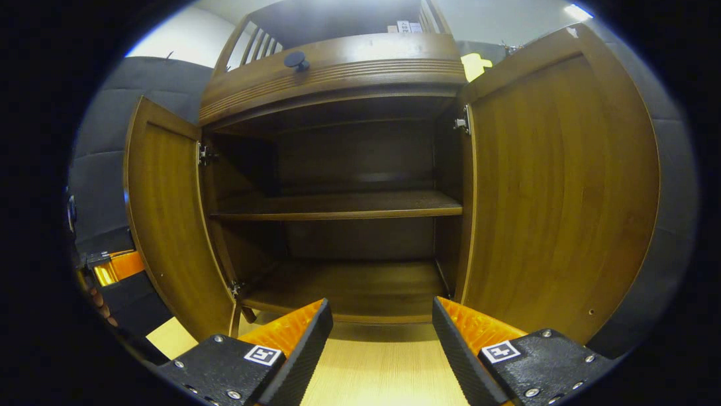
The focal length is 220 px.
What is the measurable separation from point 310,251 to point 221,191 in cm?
27.4

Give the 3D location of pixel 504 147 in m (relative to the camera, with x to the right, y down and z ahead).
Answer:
(0.109, -0.050, 0.130)

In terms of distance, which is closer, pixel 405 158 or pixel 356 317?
pixel 356 317

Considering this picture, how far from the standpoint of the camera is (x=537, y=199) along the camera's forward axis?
98mm

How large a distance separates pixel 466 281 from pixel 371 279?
20.9 centimetres

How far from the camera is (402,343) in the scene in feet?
0.894

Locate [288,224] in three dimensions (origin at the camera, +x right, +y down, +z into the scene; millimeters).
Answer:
(-174, 59, 490)

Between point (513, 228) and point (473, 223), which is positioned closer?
point (513, 228)

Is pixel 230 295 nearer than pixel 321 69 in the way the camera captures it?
No

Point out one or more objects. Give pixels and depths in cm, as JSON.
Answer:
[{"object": "cabinet", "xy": [346, 70], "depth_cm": 19.2}]

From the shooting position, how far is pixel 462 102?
182 mm

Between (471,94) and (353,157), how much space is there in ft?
0.980

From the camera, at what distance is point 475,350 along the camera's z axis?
0.206 feet

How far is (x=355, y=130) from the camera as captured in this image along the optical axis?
0.419m

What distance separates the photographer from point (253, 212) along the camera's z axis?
27.0 cm

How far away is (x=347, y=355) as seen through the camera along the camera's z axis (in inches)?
10.22

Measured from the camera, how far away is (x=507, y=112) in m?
0.114

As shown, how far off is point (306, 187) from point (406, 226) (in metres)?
0.242
